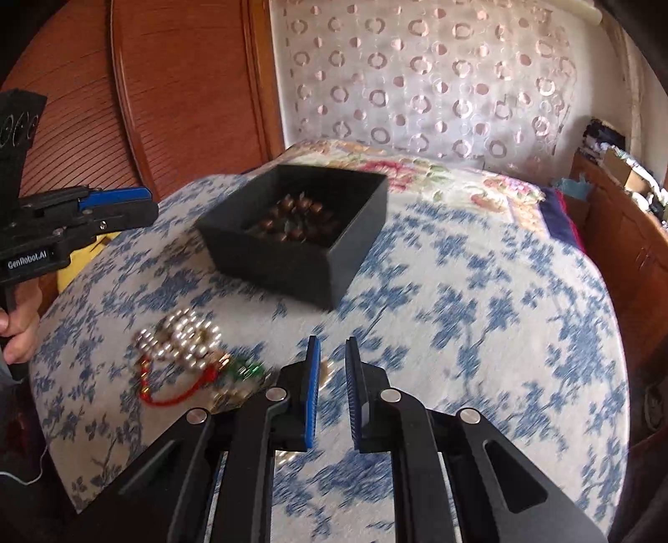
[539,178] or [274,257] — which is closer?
[274,257]

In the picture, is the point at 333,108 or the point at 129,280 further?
the point at 333,108

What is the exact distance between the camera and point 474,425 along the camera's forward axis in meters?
0.060

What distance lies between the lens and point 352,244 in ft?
0.587

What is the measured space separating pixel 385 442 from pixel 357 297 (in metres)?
0.134

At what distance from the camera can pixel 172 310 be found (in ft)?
0.649

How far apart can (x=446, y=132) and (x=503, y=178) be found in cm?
83.1

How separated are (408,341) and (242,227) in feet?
0.604

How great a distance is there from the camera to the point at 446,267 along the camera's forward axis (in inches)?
8.29

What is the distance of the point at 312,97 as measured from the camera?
175.5 centimetres

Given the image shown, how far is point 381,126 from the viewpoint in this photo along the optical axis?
1740mm

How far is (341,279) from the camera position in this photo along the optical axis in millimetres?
179

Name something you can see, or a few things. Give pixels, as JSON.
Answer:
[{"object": "red cord", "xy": [175, 396]}]

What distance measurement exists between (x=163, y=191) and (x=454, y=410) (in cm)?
106.6

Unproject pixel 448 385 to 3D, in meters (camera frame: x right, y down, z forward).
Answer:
(0.071, 0.064, 0.138)

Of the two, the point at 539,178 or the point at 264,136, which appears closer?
the point at 264,136

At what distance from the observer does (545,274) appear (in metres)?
0.193

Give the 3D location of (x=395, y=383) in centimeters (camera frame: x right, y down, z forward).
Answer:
(3.8, 6.1, 14.4)
